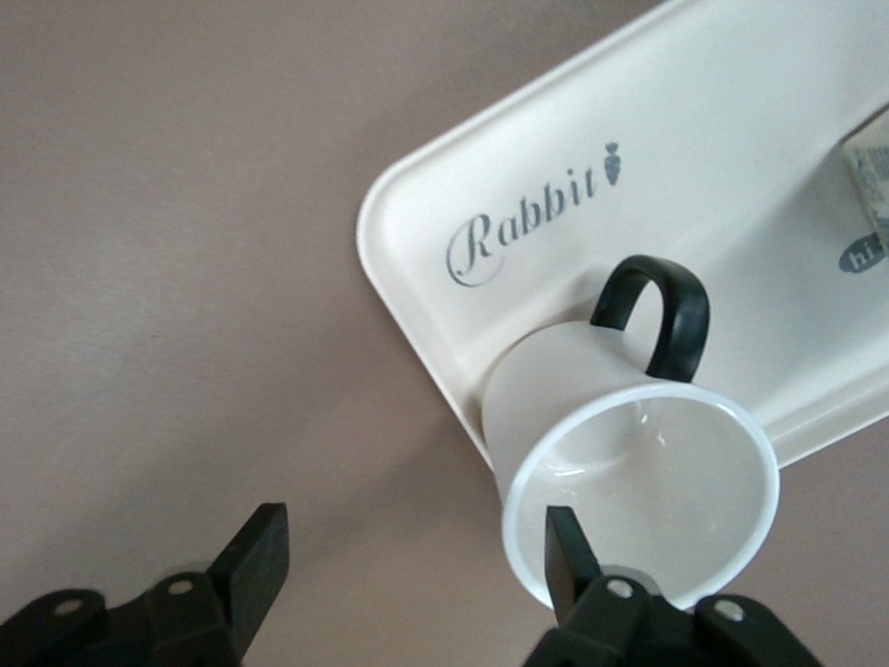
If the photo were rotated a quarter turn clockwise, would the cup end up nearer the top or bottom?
bottom
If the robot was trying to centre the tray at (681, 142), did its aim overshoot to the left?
yes
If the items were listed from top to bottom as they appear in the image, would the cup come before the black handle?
no
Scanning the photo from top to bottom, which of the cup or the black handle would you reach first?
the black handle
